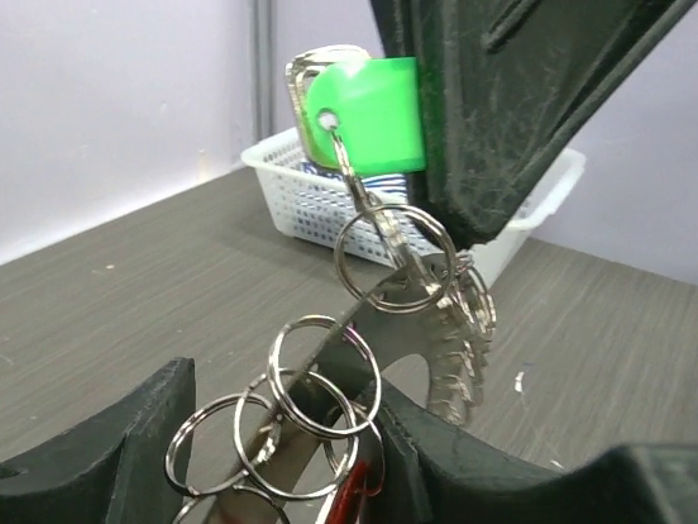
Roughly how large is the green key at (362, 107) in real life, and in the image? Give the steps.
True span ≈ 2.1 cm
Endpoints: (358, 61), (369, 175)
Span in the image = √((369 - 358)² + (175 - 61)²) = 115 px
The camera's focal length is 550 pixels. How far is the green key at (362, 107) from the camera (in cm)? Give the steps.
Depth = focal length × true span / span in the image = 550 × 2.1 / 115 = 10.0 cm
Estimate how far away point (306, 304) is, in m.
0.574
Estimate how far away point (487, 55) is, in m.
0.100
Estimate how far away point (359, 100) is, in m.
0.099
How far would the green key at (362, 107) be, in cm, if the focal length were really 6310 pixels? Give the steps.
Depth = focal length × true span / span in the image = 6310 × 2.1 / 115 = 115.2 cm
